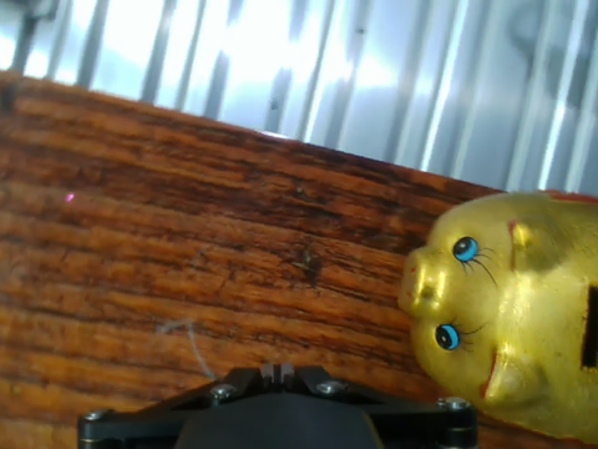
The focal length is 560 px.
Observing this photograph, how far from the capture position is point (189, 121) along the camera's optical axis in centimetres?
35.1

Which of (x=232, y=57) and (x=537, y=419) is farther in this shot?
(x=232, y=57)

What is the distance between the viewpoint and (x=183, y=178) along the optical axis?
0.352 meters

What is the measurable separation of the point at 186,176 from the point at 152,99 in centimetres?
5.3

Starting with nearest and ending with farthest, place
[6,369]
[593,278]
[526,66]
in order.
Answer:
[593,278] < [6,369] < [526,66]

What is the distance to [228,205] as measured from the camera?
0.356 meters

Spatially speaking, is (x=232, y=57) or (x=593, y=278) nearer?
(x=593, y=278)

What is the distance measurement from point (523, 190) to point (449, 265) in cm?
12.0

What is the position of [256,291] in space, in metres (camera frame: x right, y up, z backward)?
(-0.027, -0.042, -0.358)

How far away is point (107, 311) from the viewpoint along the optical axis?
34.9 centimetres

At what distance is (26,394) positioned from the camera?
13.59 inches

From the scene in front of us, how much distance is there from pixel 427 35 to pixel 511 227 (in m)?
0.160

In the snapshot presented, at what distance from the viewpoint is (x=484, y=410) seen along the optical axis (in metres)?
0.288

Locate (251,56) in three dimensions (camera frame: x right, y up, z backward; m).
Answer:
(-0.031, 0.107, -0.358)

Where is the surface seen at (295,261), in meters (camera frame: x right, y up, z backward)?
(-0.002, -0.024, -0.361)

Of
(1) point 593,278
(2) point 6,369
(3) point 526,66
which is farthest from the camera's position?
(3) point 526,66

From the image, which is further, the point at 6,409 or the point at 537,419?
the point at 6,409

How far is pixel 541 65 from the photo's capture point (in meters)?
0.378

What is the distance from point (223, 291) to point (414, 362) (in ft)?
0.434

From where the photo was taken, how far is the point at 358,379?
0.366 meters

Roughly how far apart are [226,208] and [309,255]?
0.061m

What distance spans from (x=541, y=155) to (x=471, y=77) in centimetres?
6.9

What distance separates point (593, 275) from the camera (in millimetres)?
257
